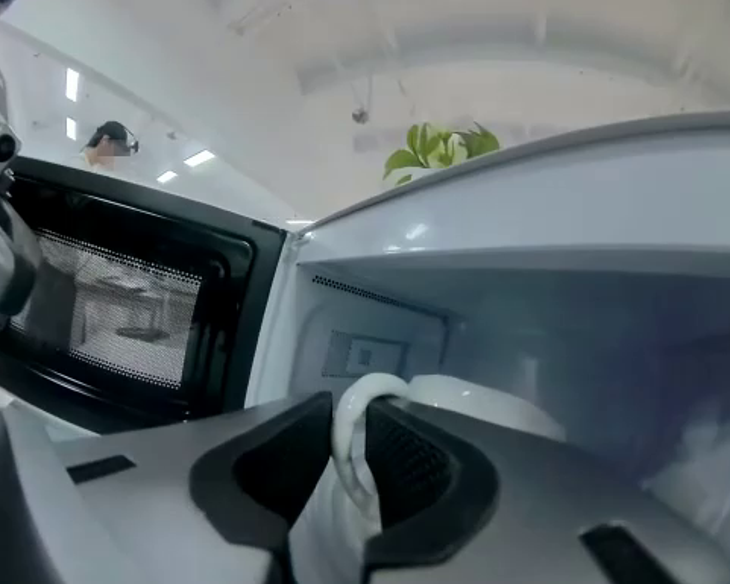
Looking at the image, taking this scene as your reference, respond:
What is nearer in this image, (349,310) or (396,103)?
(349,310)

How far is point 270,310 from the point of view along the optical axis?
0.631 feet

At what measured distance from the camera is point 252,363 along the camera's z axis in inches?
7.41

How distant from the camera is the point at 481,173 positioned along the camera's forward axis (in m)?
0.068

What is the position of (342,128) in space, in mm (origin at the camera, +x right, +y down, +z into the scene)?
(-338, -2595, 3128)

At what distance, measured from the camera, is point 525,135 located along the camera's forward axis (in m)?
2.418

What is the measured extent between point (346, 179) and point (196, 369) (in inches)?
168.85

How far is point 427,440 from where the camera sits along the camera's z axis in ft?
0.224

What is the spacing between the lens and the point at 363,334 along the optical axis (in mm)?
271

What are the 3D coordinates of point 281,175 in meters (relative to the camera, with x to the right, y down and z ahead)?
(-1.172, -1.656, 2.890)

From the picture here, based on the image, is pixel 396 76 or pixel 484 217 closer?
pixel 484 217

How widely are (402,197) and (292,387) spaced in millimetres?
195

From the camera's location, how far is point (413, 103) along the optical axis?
2464 millimetres

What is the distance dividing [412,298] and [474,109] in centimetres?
338.3

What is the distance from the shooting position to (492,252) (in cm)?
6.4

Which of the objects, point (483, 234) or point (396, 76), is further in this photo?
point (396, 76)

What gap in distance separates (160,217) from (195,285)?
0.067 metres
